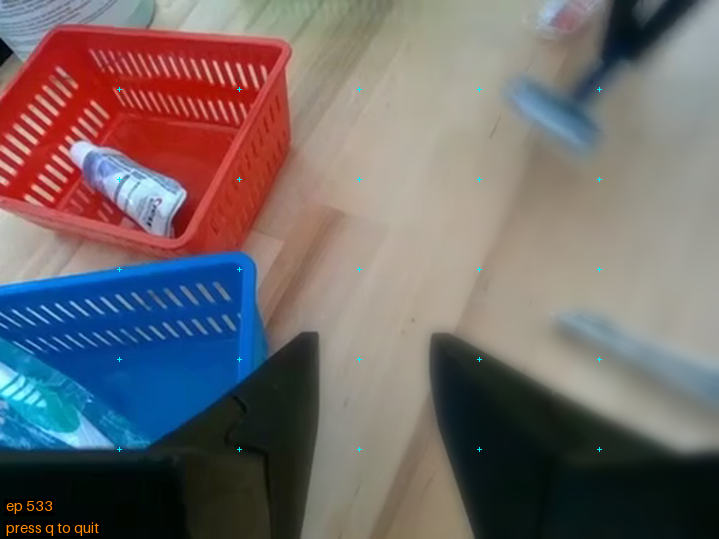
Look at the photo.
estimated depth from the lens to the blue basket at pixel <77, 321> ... 19.6 cm
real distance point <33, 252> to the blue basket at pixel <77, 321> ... 9.9 cm
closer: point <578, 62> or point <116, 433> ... Point <116, 433>
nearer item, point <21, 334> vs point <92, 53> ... Point <21, 334>
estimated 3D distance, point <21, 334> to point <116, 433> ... 7.1 cm
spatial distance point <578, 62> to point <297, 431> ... 25.7 cm
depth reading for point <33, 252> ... 26.3 cm
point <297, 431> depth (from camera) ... 7.9 cm
